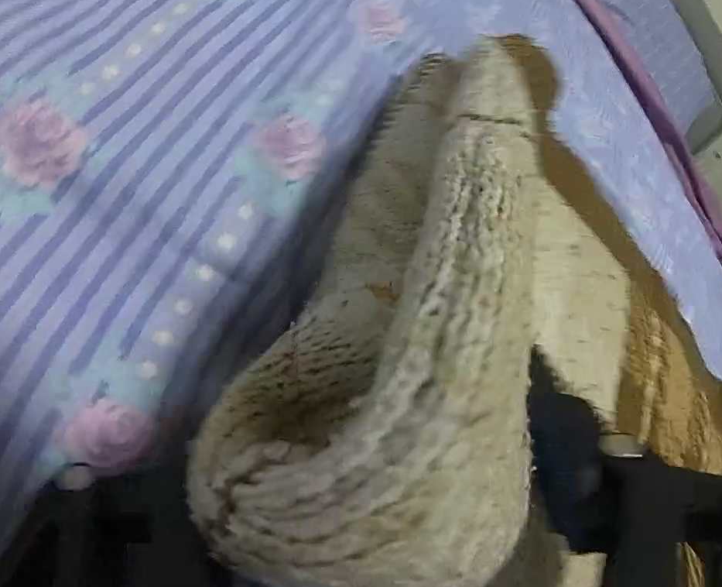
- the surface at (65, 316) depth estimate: 7.1 cm
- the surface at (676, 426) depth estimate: 17.3 cm
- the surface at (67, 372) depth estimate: 6.9 cm
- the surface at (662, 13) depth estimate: 106.0 cm
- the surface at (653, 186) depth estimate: 39.4 cm
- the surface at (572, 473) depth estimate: 7.2 cm
